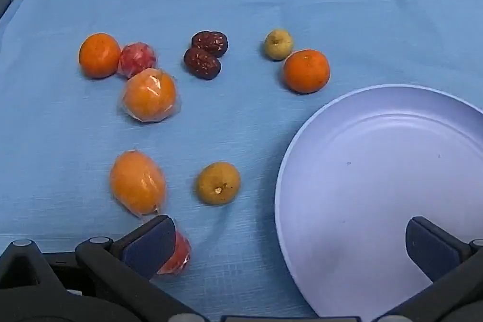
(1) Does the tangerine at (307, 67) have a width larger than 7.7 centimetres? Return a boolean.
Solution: False
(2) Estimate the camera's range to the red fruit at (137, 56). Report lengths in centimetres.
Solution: ~26.1 centimetres
